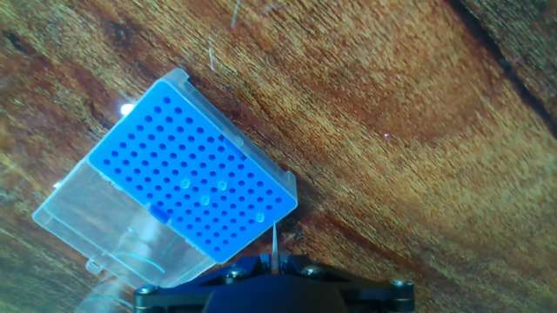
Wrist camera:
<question>Distance of the surface at (229, 137) from the lens?</question>
<answer>24.9 cm</answer>
<question>Could you estimate how far the surface at (16, 31) is from the camera?</question>
<answer>26.0 cm</answer>
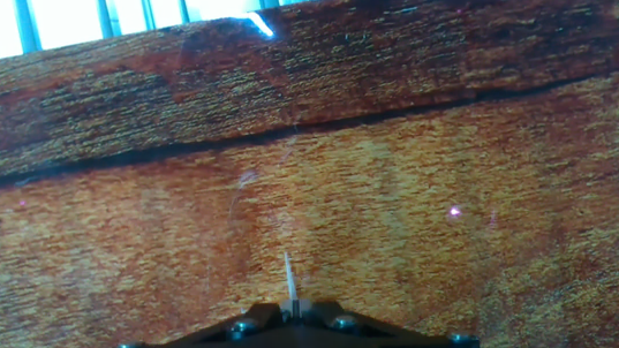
<question>Distance of the surface at (113, 24) from the lens?</question>
<answer>26.0 cm</answer>
<question>Could you estimate how far the surface at (216, 32) is from the camera?</question>
<answer>26.1 cm</answer>
